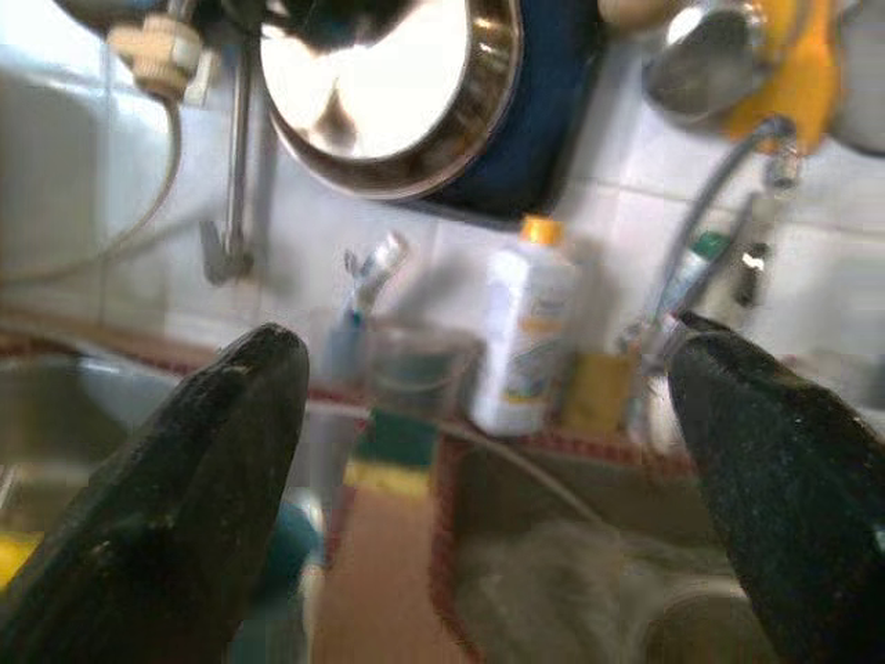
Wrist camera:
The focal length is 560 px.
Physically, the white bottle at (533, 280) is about 22.8 cm in length.
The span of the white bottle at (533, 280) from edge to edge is 8.0 cm.
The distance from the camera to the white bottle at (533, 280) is 54.3 cm.
